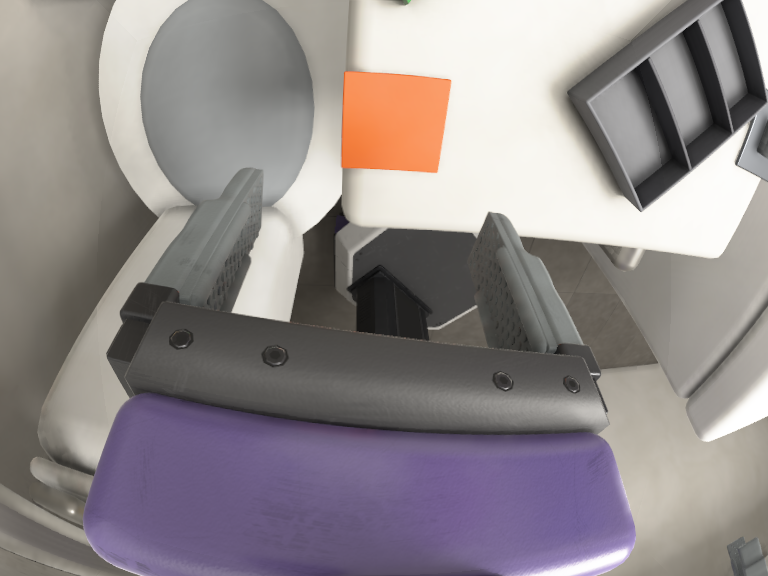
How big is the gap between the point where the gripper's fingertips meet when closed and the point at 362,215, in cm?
9.1

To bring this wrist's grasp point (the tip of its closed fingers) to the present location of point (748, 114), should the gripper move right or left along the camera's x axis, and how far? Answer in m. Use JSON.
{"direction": "right", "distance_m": 0.278}

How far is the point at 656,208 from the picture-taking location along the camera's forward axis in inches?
9.32

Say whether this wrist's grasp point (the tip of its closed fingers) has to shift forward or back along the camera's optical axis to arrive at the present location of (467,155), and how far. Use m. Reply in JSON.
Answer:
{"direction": "forward", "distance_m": 0.062}

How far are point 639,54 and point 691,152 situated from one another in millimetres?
99

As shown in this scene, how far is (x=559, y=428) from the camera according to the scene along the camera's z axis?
6.2 centimetres

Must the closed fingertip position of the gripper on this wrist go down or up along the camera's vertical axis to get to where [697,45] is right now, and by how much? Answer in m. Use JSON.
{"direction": "up", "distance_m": 0.126}

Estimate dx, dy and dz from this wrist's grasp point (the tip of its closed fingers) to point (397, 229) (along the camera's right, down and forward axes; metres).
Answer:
(0.039, -0.118, 0.767)

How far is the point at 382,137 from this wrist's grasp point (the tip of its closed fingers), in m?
0.078

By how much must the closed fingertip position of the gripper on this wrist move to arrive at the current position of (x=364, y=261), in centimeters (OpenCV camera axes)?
(-4.8, -4.1, 83.0)

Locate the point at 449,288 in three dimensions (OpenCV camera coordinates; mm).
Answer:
(192, 1, 1058)

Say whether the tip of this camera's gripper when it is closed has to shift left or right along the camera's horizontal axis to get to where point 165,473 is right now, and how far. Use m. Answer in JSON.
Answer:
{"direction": "left", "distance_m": 0.026}

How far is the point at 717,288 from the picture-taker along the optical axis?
1.415ft

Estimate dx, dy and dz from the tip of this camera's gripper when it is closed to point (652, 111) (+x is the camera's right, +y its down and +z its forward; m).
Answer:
(0.187, -0.090, 0.031)

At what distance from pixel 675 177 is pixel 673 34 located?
0.104 m

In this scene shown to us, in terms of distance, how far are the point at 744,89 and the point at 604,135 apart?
0.168m

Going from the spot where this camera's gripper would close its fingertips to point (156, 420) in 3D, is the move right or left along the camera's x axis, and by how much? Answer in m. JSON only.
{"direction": "left", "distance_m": 0.030}

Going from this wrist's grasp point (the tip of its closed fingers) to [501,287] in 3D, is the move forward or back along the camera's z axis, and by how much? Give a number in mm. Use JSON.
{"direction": "back", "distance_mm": 23}

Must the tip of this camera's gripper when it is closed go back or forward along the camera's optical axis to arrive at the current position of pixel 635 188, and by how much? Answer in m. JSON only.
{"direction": "forward", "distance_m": 0.071}

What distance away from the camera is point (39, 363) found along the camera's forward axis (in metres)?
0.427
